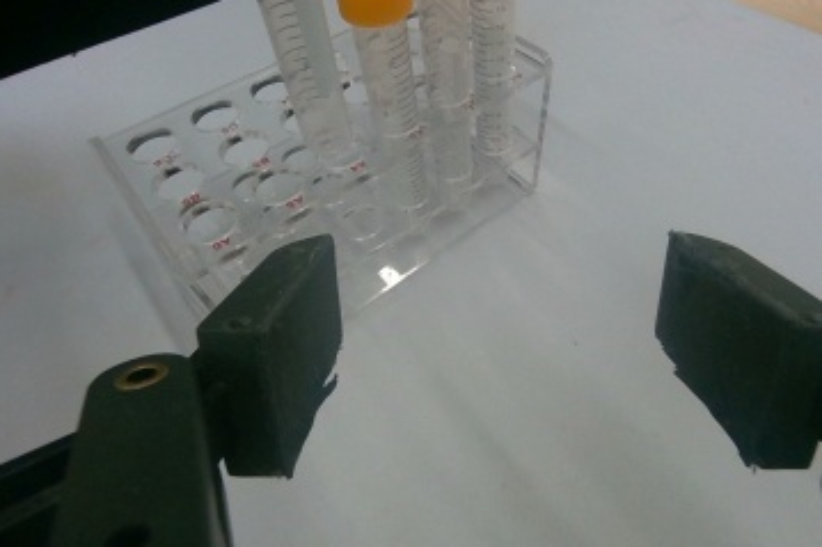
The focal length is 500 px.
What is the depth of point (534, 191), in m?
0.25
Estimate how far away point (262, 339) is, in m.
0.07
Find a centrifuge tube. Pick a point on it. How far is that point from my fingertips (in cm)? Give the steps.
Where the fingertips would meet: pixel (503, 301), depth ≈ 11.2 cm
Centrifuge tube: pixel (495, 37), depth ≈ 18.0 cm
Ahead = object depth − fingertip depth = 18.0 − 11.2 = 6.8 cm
Right of the fingertips ≈ 0.3 cm
Down from the fingertips ≈ -9.2 cm
Total distance = √(ahead² + right² + down²) = √(6.8² + 0.3² + (-9.2)²) = 11.4 cm
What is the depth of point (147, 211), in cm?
15.6
